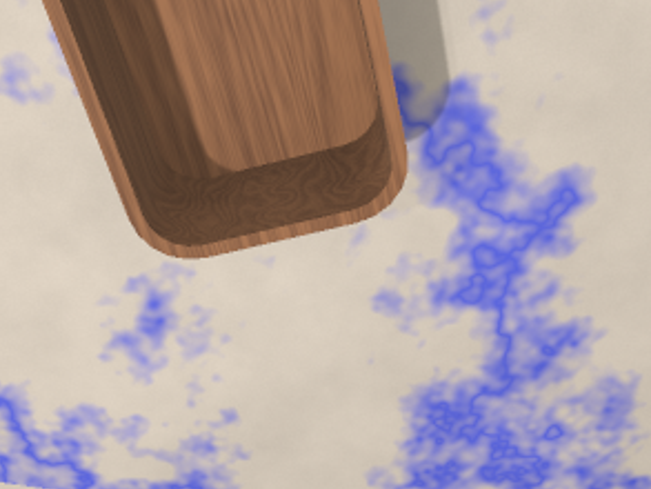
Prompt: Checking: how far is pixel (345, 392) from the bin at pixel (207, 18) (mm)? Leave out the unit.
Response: 172

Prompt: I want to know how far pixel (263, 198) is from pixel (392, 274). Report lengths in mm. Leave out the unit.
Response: 77

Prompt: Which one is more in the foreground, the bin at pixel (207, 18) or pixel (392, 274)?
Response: bin at pixel (207, 18)

